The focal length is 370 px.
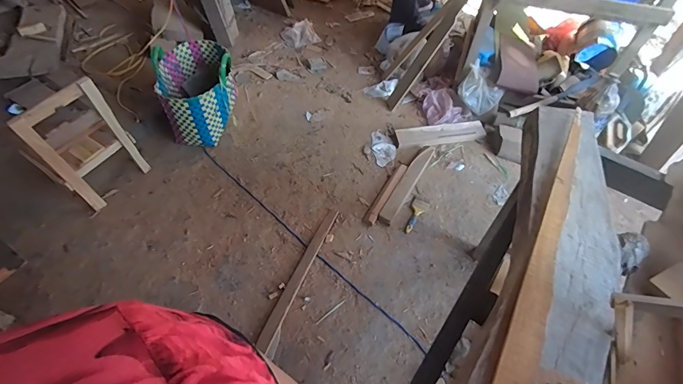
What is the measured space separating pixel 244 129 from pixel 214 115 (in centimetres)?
22.3

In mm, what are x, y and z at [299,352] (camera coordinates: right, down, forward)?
(-146, 563, 1292)

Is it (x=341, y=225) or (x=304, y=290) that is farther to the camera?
(x=341, y=225)

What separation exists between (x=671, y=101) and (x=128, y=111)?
2.87 m

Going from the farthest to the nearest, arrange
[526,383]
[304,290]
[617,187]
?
[304,290] > [617,187] > [526,383]

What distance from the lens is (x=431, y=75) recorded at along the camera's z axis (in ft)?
7.18

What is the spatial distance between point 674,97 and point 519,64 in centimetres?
73.9

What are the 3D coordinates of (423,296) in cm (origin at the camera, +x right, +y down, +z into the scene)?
(31.7, 40.4, 142.3)

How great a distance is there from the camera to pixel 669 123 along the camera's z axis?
182.8 centimetres

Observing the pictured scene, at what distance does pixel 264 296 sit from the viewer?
1.42 meters

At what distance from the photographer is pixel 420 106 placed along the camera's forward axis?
6.915ft

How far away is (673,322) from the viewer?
0.64 m

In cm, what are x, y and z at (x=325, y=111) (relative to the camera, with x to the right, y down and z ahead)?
(-9.0, -46.2, 211.0)

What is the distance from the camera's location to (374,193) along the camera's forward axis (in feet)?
5.67

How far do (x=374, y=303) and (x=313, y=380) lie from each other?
0.35 m

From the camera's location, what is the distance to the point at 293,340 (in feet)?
4.30

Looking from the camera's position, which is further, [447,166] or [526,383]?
[447,166]

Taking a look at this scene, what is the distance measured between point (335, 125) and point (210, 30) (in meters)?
1.26

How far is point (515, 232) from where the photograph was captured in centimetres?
73.2

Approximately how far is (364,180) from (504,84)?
905 millimetres

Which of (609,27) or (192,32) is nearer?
(609,27)

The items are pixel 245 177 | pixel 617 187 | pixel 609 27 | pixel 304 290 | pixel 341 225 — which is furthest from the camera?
pixel 609 27

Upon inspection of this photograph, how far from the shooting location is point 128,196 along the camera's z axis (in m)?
1.89
